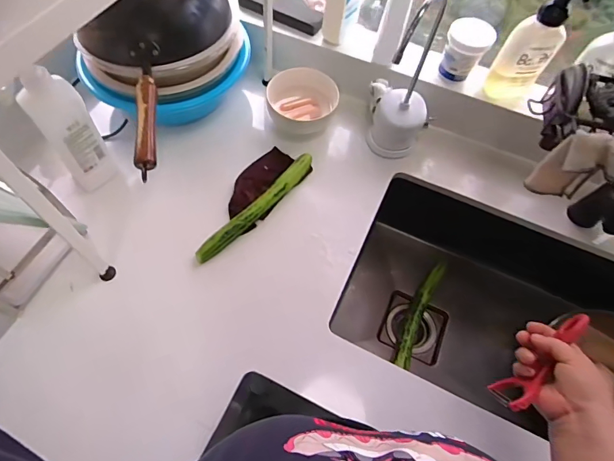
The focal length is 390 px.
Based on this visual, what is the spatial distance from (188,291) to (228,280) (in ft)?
0.235

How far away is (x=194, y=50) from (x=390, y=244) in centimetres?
59.9

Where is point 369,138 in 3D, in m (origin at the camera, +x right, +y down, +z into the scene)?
(0.128, -0.194, 0.842)

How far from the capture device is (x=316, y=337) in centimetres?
64.5

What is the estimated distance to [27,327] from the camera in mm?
584

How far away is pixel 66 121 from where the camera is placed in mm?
589

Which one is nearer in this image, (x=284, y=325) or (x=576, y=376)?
(x=576, y=376)

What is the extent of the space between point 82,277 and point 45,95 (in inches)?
11.76

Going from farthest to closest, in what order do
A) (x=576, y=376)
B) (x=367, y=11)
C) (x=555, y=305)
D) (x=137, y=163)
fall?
1. (x=555, y=305)
2. (x=367, y=11)
3. (x=137, y=163)
4. (x=576, y=376)

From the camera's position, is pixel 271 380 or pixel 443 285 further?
pixel 443 285

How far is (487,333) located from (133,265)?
93.0 cm

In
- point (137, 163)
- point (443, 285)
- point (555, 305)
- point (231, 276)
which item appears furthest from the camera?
point (443, 285)

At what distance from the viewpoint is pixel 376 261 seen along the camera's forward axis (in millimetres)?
935

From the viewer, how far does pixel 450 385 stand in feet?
2.702

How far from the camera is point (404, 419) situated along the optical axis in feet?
1.934

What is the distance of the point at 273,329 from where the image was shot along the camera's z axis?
644mm

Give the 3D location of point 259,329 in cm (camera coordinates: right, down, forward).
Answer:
(-7.9, 16.5, 64.4)

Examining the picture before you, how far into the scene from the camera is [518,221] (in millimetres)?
845

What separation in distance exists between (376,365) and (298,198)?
0.352 meters

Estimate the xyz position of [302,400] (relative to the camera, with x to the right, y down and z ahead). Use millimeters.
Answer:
(-8, 260, 600)

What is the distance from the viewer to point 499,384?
53.5 centimetres

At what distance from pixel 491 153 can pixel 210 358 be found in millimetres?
683

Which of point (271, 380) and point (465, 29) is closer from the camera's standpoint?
point (271, 380)
